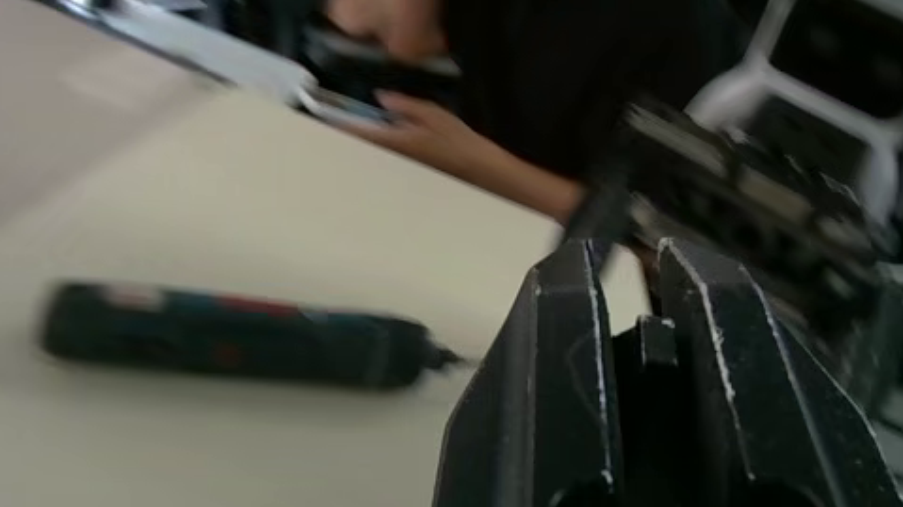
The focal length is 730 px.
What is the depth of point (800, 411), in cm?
6.3
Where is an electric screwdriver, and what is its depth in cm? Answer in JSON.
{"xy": [151, 327], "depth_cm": 31.2}
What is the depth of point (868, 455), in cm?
6.2
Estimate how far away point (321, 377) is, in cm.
34.5
